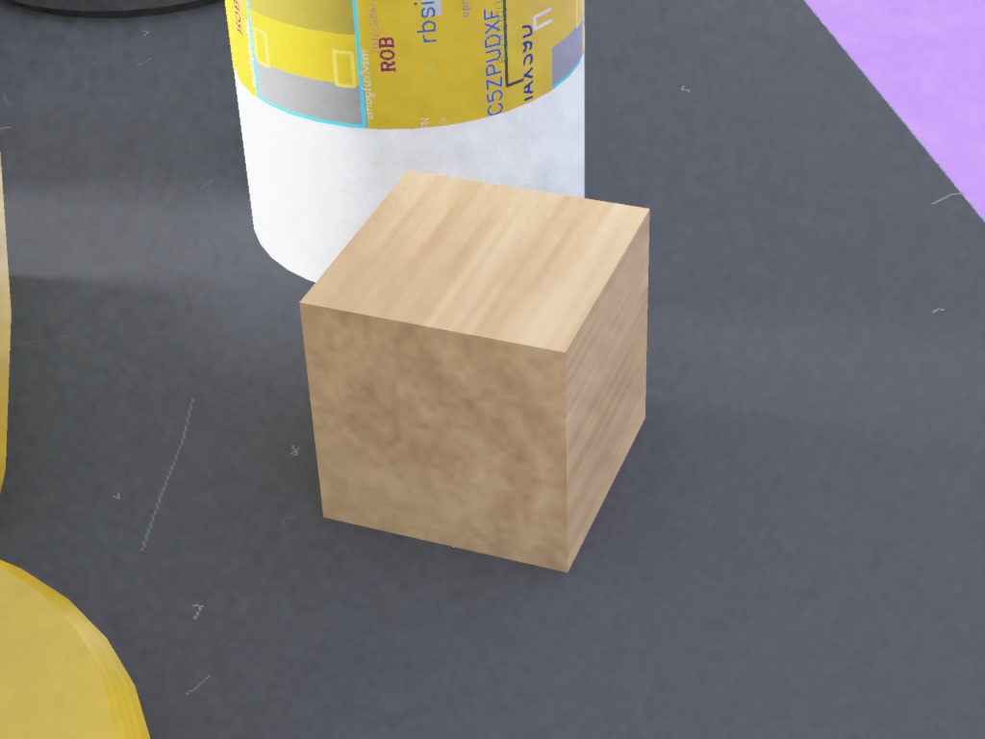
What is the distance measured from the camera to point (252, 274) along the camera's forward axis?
0.394 meters

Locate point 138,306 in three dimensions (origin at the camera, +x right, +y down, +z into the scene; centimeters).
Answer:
(-7.5, -1.3, 38.5)

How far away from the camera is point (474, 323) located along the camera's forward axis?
0.961 ft

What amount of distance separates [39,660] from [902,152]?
25.7cm

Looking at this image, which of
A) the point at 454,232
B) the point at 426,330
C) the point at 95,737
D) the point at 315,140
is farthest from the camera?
the point at 315,140

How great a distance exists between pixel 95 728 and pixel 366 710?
2.32 inches

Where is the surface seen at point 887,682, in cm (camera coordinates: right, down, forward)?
(6.3, 5.0, 28.9)

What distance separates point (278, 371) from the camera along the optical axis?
1.194 ft

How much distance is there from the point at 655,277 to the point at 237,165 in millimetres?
111

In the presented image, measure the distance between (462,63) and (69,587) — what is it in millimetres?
126

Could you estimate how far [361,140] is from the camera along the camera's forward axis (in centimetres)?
36.4

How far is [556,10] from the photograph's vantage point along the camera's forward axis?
1.196 ft

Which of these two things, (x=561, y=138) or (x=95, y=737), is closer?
(x=95, y=737)

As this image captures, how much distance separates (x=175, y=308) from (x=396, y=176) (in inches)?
2.24

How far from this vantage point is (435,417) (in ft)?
0.995

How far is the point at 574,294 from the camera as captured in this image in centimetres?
29.9

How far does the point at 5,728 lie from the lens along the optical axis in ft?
0.785

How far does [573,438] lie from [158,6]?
0.252 metres

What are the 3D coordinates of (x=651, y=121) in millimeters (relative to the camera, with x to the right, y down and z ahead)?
(39, -61, 445)

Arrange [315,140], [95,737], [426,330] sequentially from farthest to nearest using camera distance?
[315,140]
[426,330]
[95,737]

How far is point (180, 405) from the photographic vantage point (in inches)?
14.00

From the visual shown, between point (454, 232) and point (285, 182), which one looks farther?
point (285, 182)
